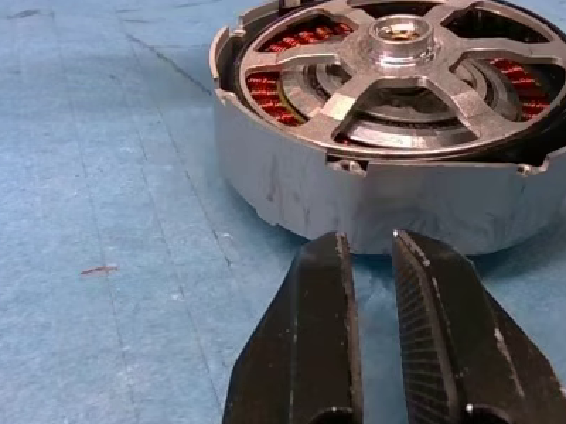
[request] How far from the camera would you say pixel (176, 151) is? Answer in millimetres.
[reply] 161mm
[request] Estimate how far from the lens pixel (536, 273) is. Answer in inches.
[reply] 5.0in
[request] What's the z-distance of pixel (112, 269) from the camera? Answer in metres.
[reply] 0.126m
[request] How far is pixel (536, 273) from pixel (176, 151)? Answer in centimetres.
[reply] 10.2cm
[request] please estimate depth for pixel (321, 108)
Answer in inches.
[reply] 5.0in
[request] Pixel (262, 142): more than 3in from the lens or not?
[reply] yep
